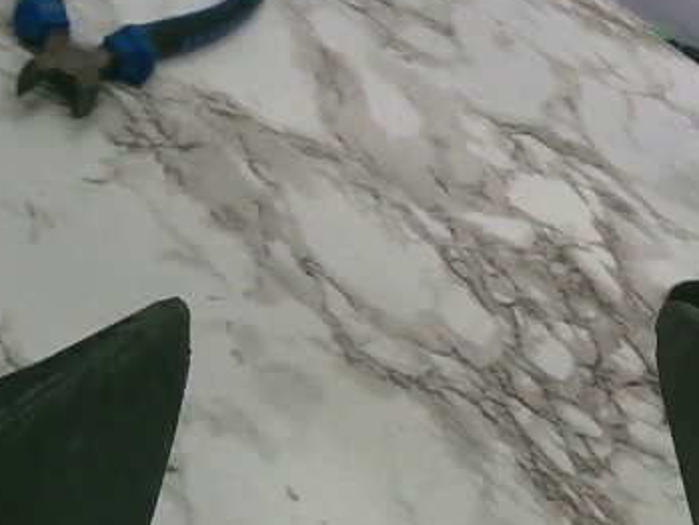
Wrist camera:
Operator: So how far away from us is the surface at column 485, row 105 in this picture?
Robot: ~44.4cm
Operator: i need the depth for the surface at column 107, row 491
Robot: ~12.1cm
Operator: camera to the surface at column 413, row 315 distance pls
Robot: ~34.1cm
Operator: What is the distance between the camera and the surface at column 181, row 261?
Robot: ~31.6cm
